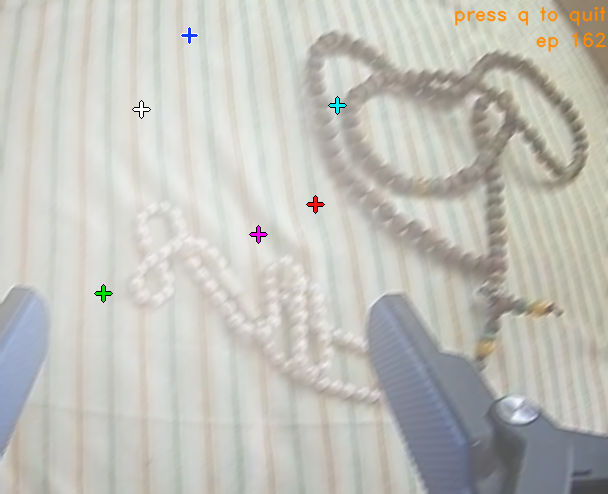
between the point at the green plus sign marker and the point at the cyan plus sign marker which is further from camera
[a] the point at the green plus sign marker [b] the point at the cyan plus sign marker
b
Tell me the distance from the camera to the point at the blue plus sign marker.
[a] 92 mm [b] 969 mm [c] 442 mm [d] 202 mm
d
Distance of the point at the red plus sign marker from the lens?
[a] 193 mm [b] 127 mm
a
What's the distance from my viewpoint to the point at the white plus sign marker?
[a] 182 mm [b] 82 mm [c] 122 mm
a
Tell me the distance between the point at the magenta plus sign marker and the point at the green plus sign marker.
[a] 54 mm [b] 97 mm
a
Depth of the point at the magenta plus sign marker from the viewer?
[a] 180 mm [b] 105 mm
a
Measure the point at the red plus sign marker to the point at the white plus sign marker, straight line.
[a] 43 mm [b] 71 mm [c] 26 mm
b
